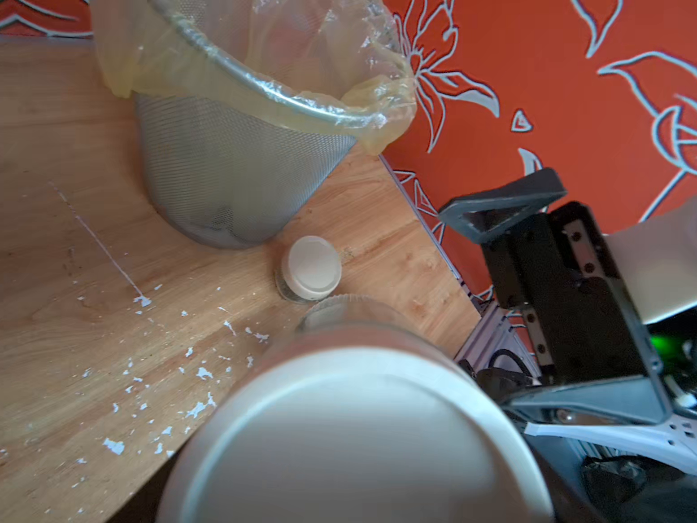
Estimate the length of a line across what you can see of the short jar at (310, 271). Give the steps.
True span ~ 8.1 cm
Edge pixels: (285, 252), (333, 290)
Span in the image = sqrt((333 - 285)**2 + (290 - 252)**2) = 61 px
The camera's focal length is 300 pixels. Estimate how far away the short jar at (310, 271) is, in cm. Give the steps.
Distance from the camera = focal length * true span / span in the image = 300 * 8.1 / 61 = 39.8 cm
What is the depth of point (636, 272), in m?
0.188
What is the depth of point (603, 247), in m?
0.196
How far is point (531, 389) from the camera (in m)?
0.174
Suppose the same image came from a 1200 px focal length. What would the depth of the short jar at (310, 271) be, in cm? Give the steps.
Distance from the camera = focal length * true span / span in the image = 1200 * 8.1 / 61 = 159.3 cm
